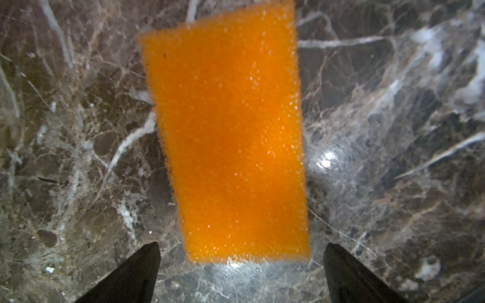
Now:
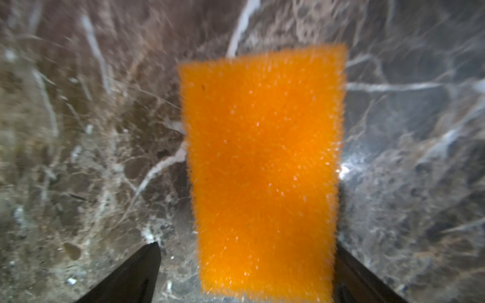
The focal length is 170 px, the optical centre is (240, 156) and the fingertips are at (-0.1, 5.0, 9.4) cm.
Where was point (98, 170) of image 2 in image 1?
[66, 150]
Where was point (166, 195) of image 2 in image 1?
[138, 169]
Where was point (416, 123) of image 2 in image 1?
[366, 76]
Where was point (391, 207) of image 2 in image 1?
[349, 159]
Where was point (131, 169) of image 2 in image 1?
[101, 145]
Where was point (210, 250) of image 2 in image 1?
[192, 219]
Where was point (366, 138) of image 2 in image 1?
[322, 94]
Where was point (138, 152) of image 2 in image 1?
[106, 127]
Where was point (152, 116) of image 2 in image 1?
[117, 87]
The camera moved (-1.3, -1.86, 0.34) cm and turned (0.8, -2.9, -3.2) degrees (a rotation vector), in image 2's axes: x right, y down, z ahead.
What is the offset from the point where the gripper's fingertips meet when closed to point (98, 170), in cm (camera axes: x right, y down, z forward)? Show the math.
In image 1: (66, 150)
Lens distortion: small
Corrected for the turn = (66, 150) rotated by (-0.8, 2.9, 3.2) degrees = (83, 144)
Parallax in y = 144 - 170 = -26 px
Pixels from centre = 144 - 156 = -12 px
Depth = (focal length × move down - pixels from centre × move ahead) / parallax = (170 × (-1.86) - (-12) × 0.34) / (-26) = (-316.2 - (-4.08)) / (-26) = -312.12 / (-26) = 12.0 cm
Right of the camera = (x - centre x) × depth / focal length = (98 - 240) × 12.0 / 170 = -10.0 cm
Down from the camera = (y - centre y) × depth / focal length = (170 - 156) × 12.0 / 170 = 1.0 cm
Offset = (right, down, depth) - fingertips = (-10.0, 1.0, 12.0) - (-0.1, 5.0, 9.4) = (-9.9, -4.0, 2.6) cm
Would the fingertips close on that exact spot? no
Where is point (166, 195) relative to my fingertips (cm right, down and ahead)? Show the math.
In image 1: (138, 169)
Lens distortion: small
Corrected for the turn = (138, 169) rotated by (-0.8, 2.9, 3.2) degrees = (149, 166)
Parallax in y = 166 - 195 = -29 px
Pixels from centre = 166 - 156 = 10 px
Depth = (focal length × move down - pixels from centre × move ahead) / parallax = (170 × (-1.86) - 10 × 0.34) / (-29) = (-316.2 - 3.4) / (-29) = -319.6 / (-29) = 11.0 cm
Right of the camera = (x - centre x) × depth / focal length = (166 - 240) × 11.0 / 170 = -4.8 cm
Down from the camera = (y - centre y) × depth / focal length = (195 - 156) × 11.0 / 170 = 2.5 cm
Offset = (right, down, depth) - fingertips = (-4.8, 2.5, 11.0) - (-0.1, 5.0, 9.4) = (-4.7, -2.5, 1.6) cm
Would the fingertips close on that exact spot? no
